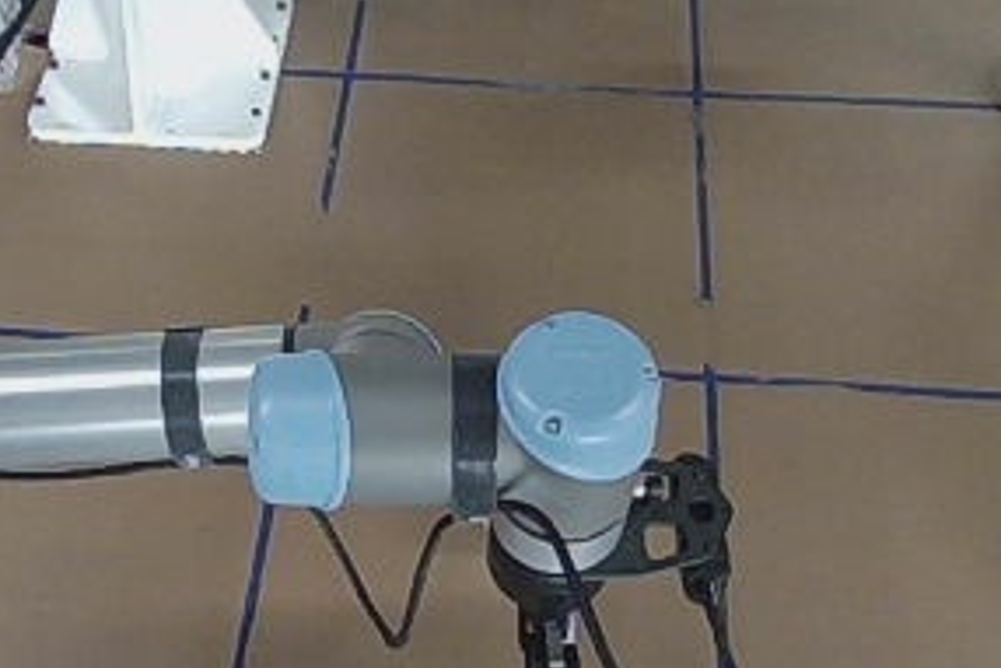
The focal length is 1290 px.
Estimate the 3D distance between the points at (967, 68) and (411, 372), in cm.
113.2
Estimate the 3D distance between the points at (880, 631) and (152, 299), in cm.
75.3
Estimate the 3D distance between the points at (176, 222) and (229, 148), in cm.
11.3
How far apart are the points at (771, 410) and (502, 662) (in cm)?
36.4
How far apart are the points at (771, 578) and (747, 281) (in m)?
0.337
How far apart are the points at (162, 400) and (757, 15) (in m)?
1.082
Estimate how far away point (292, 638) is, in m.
1.085
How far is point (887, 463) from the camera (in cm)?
118.4
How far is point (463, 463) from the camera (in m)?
0.610
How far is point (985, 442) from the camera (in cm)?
119.7
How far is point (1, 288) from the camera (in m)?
1.300
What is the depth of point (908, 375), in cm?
124.2
